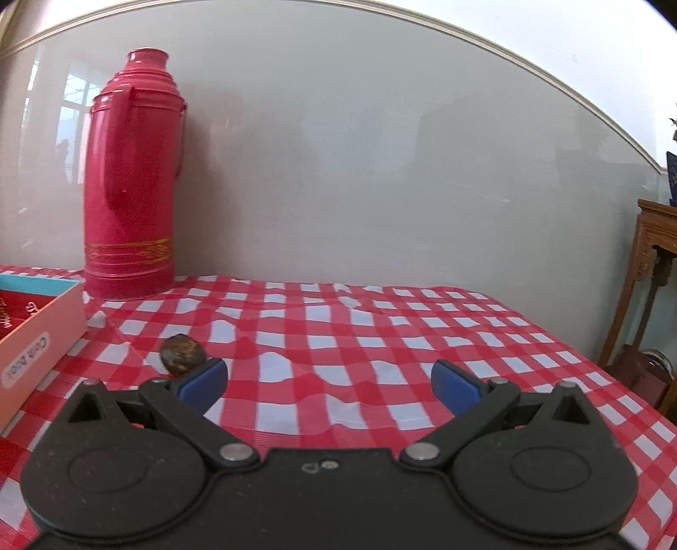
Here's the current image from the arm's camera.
Estimate the distance that separates the surface at (266,320) and the surface at (427,230). Measure in centimetres.
34.9 centimeters.
Distance from camera: which is greater, the surface at (582,411) or the surface at (249,379)?
The surface at (249,379).
i need the depth for the surface at (444,53)
Measure in centimetres.
45.5 centimeters.
In this picture, how far from the camera is the surface at (427,230)? Measure in centimetres.
55.5 centimeters.
closest to cam between the surface at (324,118) and the surface at (266,320)?
The surface at (266,320).
